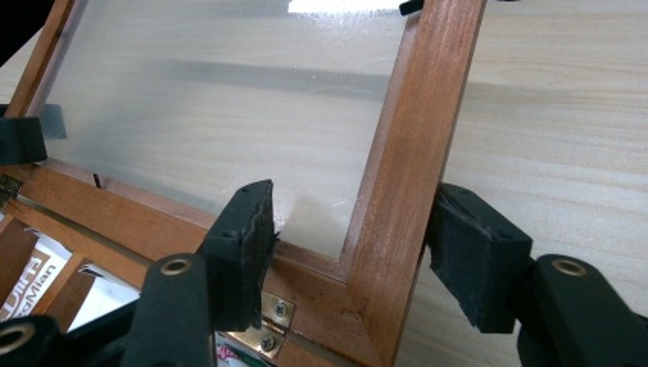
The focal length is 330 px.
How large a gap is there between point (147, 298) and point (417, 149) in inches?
2.74

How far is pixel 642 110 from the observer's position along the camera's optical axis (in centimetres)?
14.8

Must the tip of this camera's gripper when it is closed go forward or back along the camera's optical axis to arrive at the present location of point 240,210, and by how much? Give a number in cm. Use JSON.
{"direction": "back", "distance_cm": 2.9}

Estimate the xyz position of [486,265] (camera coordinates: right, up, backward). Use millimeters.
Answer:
(34, -17, -69)

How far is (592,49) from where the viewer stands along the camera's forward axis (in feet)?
0.560

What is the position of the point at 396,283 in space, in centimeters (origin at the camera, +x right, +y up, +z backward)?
(1.7, -2.4, -7.9)

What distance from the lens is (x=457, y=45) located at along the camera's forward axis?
0.301 feet

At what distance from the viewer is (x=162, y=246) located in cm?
11.1

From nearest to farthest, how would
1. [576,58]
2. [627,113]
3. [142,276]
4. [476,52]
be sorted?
[142,276]
[627,113]
[576,58]
[476,52]

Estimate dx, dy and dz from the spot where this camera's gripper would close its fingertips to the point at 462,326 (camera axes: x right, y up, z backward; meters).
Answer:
(0.045, -0.049, -0.016)

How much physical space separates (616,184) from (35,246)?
0.889 feet

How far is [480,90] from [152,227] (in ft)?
0.565

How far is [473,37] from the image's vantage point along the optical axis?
0.092m

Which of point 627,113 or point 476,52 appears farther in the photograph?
point 476,52

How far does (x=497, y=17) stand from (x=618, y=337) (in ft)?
0.674

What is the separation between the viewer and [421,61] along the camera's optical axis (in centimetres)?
9.3

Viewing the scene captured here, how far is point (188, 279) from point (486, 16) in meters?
0.226

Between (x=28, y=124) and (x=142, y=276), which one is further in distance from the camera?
(x=28, y=124)

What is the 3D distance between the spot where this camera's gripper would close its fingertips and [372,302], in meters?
0.040

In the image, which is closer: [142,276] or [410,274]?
[410,274]

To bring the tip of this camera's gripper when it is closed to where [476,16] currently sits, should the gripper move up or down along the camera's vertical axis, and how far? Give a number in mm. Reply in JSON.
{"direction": "up", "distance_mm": 54}

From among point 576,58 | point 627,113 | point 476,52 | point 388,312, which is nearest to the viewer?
point 388,312

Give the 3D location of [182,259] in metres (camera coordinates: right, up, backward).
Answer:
(-0.029, -0.015, -0.067)

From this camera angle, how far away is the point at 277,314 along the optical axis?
3.21 inches

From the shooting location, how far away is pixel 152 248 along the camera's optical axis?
0.112 m

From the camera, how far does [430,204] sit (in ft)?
0.275

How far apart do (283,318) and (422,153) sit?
5.5 cm
